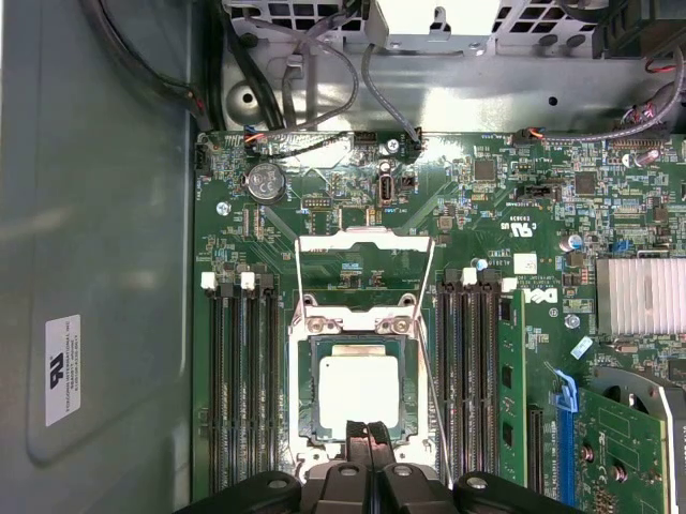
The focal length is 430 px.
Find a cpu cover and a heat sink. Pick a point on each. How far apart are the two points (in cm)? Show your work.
Cpu cover: at (364, 235), depth ≈ 18.1 cm
Heat sink: at (640, 295), depth ≈ 23.0 cm
Gap across the image ≈ 15.6 cm
Depth gap = 23.0 − 18.1 = 4.9 cm
Total distance = √(gap across the image² + depth gap²) = √(15.6² + 4.9²) = 16.4 cm
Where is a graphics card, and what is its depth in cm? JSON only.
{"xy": [634, 449], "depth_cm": 17.9}
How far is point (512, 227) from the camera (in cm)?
23.9
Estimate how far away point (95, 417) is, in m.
0.143
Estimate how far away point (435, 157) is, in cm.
24.0
